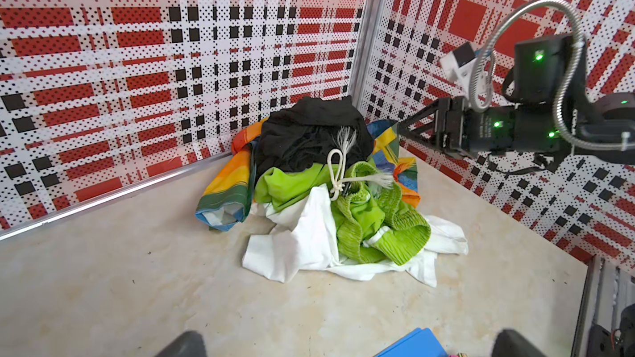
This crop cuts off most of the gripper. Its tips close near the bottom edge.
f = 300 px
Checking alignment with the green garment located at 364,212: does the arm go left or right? right
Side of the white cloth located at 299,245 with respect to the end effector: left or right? left
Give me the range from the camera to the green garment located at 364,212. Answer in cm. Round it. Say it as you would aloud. fifty centimetres
